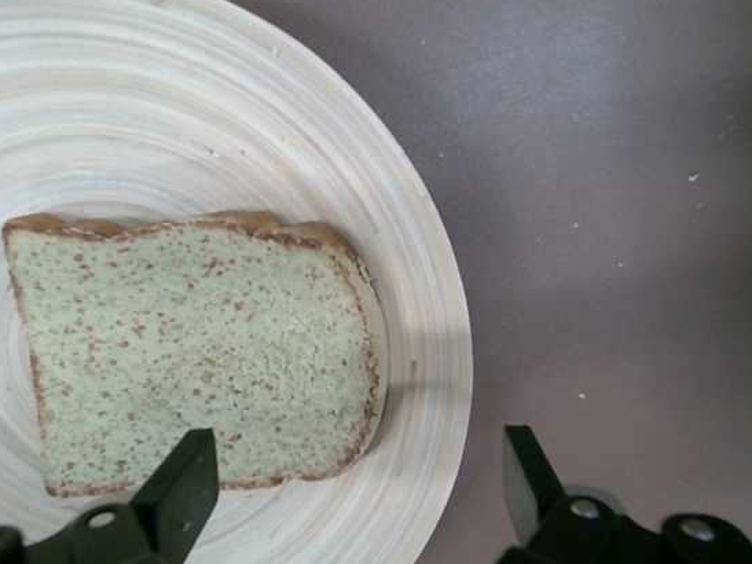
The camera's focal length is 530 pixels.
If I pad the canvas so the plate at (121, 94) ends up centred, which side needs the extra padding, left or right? left
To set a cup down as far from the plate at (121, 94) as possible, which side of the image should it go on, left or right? right
